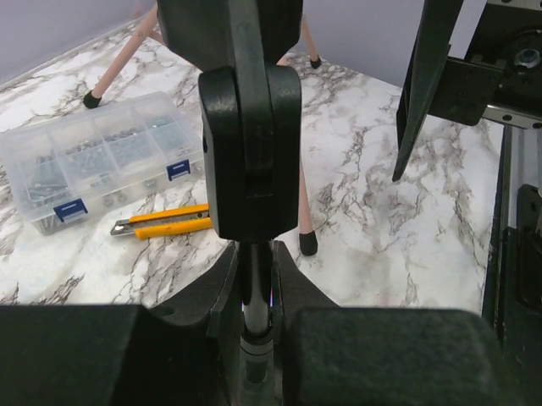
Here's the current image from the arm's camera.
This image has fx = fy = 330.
Input: What's the depth to the spot at (509, 98)? [cm] Digits only.
Output: 23.8
Input: depth check: the spot at (107, 81) vs the spot at (323, 41), which is farther
Output: spot at (323, 41)
Input: What is the distance between the spot at (323, 41) and the spot at (231, 127), measured point to point? [cm] Digits only.
Output: 66.5
Input: The spot at (231, 127) and the spot at (395, 161): which one is nearer to the camera?
Output: spot at (231, 127)
Input: What is the depth value of the spot at (384, 36)? [cm] Digits only.
Output: 59.6
Input: camera to the spot at (422, 188) distance pls
[cm] Digits only.
Output: 45.5
Input: Can you measure the spot at (509, 98) to the spot at (107, 81)? [cm] Digits only.
Output: 45.4
